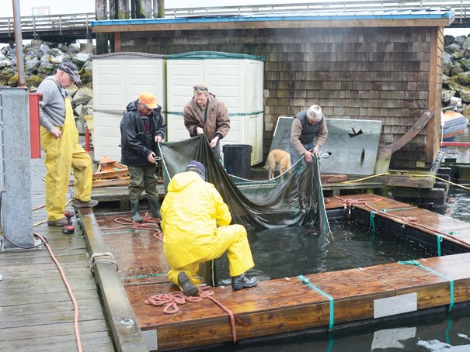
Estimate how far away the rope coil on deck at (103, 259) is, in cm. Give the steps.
Opposite edges: (89, 263), (117, 263)
True size ≈ 23.6 cm
Apparent size = 117 − 89 = 28 px
Focal length ≈ 630 px
Depth = focal length × true size ÷ apparent size = 630 × 23.6 ÷ 28 = 531.0 cm
